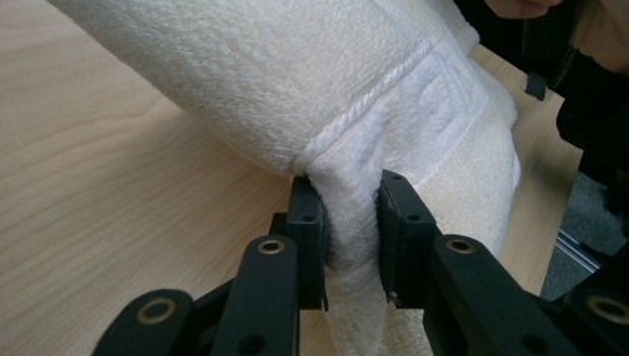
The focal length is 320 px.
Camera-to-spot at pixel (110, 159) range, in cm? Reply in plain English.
That's 17.4 cm.
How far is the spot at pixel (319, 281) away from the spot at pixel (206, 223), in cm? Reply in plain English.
About 10.5 cm, straight-line.
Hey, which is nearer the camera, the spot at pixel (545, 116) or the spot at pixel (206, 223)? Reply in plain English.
The spot at pixel (206, 223) is the nearer one.
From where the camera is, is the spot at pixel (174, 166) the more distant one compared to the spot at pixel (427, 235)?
yes
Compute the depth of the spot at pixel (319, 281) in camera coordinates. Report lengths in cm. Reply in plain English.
About 8.0 cm.
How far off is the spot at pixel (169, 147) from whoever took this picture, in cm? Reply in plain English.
18.8 cm from the camera.
